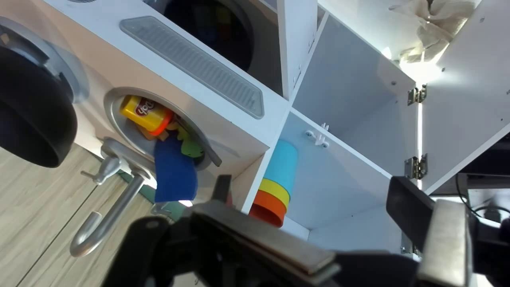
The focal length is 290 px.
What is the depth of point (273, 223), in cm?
42.7
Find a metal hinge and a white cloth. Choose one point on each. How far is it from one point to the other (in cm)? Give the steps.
Metal hinge: at (415, 166), depth ≈ 49.3 cm
White cloth: at (441, 19), depth ≈ 53.9 cm
Offset in the image plane ≈ 27.9 cm
Depth offset = 53.9 − 49.3 = 4.6 cm
Distance = √(offset in the image plane² + depth offset²) = √(27.9² + 4.6²) = 28.3 cm
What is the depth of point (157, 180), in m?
0.43
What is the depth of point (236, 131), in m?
0.35
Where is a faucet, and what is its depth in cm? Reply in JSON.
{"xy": [101, 227], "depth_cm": 43.5}
